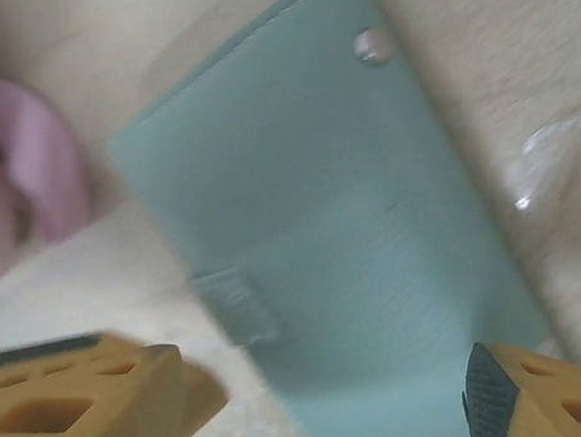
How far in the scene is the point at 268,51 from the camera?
94mm

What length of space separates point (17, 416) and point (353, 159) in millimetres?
67

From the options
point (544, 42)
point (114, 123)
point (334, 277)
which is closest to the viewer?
point (544, 42)

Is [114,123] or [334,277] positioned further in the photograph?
[114,123]

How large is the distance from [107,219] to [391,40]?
5.42 inches

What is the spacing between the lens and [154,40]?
0.13 meters

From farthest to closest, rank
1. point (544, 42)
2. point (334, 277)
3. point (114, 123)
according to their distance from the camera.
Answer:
point (114, 123), point (334, 277), point (544, 42)

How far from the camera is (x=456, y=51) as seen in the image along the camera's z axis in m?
0.09

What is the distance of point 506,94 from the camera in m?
0.09

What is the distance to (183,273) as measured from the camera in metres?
0.18

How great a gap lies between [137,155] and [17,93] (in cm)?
7.7

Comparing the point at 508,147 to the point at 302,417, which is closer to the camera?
the point at 508,147

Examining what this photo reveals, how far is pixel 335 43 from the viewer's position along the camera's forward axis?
0.09m

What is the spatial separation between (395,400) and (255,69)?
3.28 inches

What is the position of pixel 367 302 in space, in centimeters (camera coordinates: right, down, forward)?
(1.7, 1.8, 10.9)

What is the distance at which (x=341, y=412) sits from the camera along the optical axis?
0.13 meters

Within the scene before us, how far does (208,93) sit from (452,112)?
0.164ft

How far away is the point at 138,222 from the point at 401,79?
0.12 m

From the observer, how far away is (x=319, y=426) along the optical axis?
140mm

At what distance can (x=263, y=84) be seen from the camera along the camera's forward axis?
9.7 centimetres

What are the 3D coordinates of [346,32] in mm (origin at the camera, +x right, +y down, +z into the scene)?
(10, -34, 89)

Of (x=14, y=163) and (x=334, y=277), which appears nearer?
(x=334, y=277)

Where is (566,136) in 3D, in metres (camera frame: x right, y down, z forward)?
(0.050, -0.015, 0.085)
